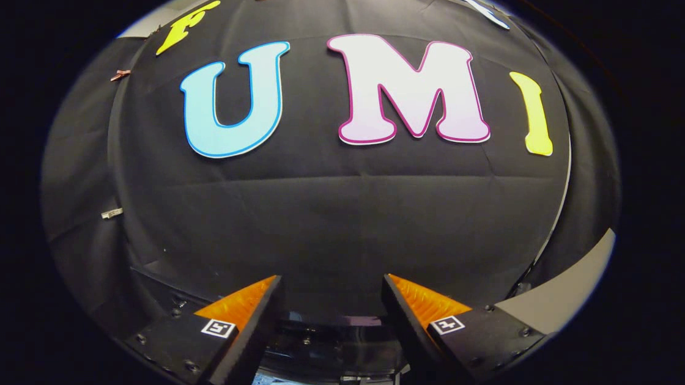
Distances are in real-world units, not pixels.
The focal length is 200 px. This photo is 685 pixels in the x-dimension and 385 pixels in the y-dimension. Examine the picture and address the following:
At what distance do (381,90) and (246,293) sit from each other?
0.421m

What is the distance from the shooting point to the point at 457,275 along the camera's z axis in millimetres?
449

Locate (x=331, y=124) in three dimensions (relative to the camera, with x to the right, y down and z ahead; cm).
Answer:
(-2.1, -15.3, 37.5)

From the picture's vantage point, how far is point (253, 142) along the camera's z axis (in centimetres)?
38.8

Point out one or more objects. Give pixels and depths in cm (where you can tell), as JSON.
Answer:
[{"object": "washer", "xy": [329, 352]}, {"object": "black cloth wall", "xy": [329, 214], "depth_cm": 42.3}, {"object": "pale floor strip", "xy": [560, 293]}]

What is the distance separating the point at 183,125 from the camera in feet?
1.225

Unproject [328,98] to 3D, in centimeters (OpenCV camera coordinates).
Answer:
(-2.7, -21.5, 35.9)

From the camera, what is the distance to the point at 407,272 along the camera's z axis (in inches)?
17.70

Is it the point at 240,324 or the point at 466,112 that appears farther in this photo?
the point at 466,112

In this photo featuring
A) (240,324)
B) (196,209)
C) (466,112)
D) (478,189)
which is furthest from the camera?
(196,209)

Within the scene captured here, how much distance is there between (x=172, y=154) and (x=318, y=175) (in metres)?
0.428

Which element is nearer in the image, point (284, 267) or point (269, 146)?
point (269, 146)

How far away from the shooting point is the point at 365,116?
0.366m

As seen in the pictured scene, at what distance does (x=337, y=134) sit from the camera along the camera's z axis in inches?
14.98

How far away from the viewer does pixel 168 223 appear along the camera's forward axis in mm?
443

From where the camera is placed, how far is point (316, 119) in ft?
1.222

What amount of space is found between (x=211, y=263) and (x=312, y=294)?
319 mm
